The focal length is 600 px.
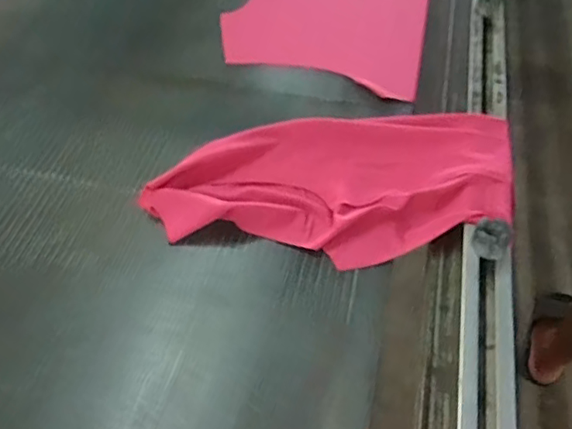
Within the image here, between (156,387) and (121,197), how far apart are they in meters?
0.251

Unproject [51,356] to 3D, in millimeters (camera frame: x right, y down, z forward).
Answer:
(-236, 143, 599)

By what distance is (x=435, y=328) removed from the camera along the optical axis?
2.024ft

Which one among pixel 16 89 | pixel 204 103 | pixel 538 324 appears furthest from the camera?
pixel 538 324

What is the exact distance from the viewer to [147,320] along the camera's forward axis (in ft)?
2.045

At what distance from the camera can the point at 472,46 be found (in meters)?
0.890

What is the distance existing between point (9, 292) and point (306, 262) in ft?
1.046

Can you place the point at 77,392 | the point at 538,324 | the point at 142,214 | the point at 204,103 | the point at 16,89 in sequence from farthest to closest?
1. the point at 538,324
2. the point at 16,89
3. the point at 204,103
4. the point at 142,214
5. the point at 77,392

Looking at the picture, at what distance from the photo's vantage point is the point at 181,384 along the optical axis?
0.577 metres

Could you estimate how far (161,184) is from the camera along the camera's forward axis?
0.716 meters

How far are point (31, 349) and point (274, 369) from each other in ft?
0.810

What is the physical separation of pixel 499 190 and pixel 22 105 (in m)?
0.704

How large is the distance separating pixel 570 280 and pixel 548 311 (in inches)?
7.21

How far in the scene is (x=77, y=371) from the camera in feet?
1.939

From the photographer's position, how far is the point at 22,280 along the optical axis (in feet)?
2.092

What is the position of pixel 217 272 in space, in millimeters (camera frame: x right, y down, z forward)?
(-76, 65, 661)

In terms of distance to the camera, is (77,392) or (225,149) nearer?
(77,392)

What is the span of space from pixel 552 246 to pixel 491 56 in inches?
33.53

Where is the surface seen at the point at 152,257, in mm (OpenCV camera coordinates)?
(-151, 49, 673)

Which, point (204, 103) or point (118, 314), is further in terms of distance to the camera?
point (204, 103)

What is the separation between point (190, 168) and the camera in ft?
2.393

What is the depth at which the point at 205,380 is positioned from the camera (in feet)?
1.903

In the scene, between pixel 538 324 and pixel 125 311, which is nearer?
pixel 125 311
